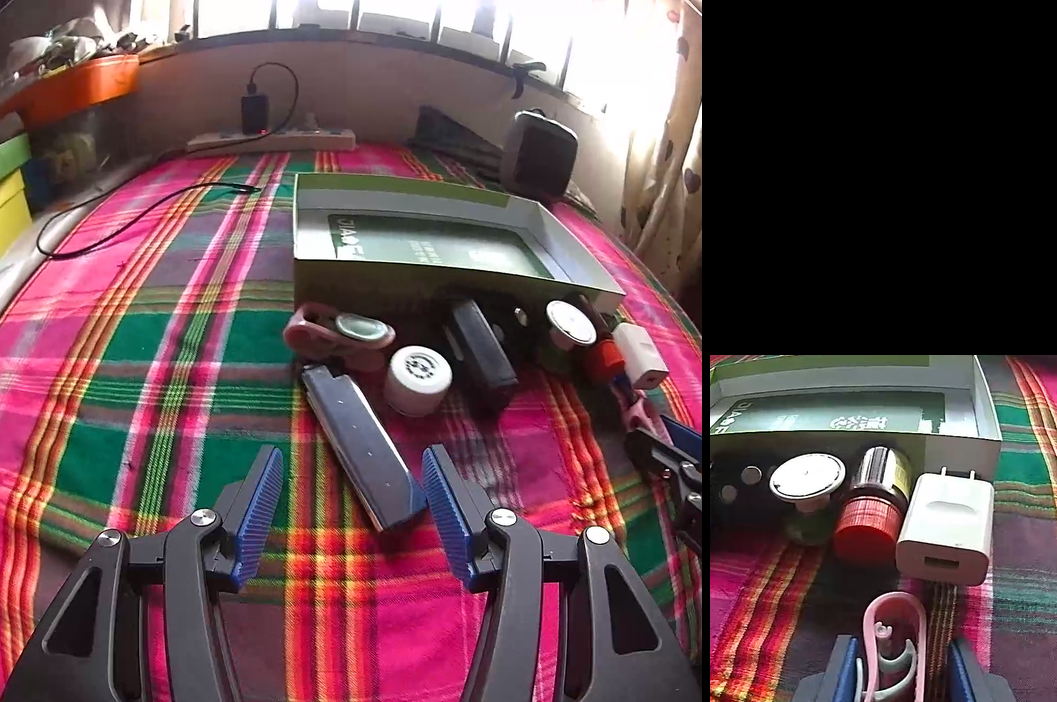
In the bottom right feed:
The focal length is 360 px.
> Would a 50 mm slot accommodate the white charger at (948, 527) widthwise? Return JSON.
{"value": true}
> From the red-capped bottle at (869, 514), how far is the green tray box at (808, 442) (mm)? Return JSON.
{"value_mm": 64}
